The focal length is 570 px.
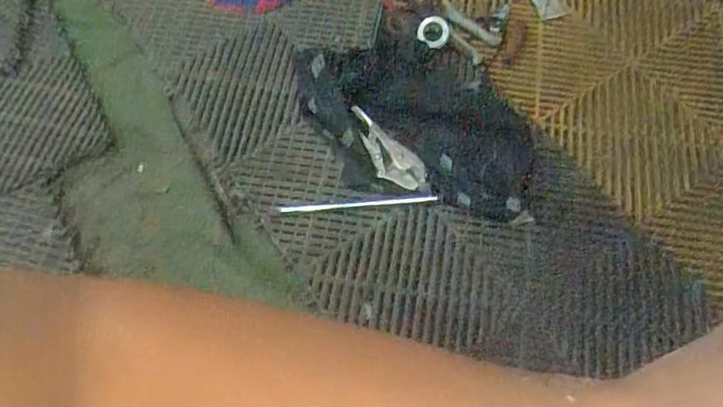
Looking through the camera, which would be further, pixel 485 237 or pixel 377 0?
pixel 377 0

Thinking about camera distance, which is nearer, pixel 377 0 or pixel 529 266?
pixel 529 266

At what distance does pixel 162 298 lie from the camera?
9.98 inches

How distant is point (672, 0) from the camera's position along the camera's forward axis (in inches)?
36.36

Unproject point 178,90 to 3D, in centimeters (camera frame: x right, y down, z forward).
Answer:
(-27.8, -17.1, 86.8)

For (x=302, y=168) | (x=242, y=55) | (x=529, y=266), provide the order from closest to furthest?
(x=529, y=266)
(x=302, y=168)
(x=242, y=55)

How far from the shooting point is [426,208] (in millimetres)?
754

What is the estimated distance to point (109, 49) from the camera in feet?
3.02

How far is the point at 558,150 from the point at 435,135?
0.565 feet

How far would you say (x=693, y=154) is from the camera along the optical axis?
0.80m

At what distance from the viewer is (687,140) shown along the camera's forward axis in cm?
80.9

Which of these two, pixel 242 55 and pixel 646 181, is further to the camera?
pixel 242 55

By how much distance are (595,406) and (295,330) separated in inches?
5.08

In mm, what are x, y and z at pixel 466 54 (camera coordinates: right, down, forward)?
(156, -222, 857)

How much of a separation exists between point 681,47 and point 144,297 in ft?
2.93

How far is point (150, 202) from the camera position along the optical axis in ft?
2.60

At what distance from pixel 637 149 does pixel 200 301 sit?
72.7cm

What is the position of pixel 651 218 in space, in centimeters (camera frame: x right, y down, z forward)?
(38.3, 2.0, 75.7)

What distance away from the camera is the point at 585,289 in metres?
0.70

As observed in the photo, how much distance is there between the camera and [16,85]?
0.86 meters

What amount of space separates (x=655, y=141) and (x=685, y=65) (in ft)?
0.47

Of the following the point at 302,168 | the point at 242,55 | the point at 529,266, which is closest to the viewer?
the point at 529,266

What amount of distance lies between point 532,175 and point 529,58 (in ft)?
0.68
